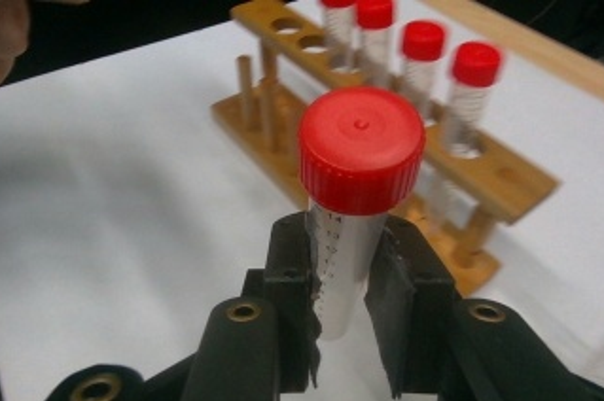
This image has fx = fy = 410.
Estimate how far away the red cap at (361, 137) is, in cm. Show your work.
Actual span ≈ 2.1 cm
Endpoints: (361, 87), (361, 214)
Apparent span = 214 - 87 = 127 px
Depth = focal length * actual span / apparent span = 410 * 2.1 / 127 = 6.8 cm
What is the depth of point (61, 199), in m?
0.294
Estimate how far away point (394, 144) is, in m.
0.064
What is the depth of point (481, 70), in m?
0.170
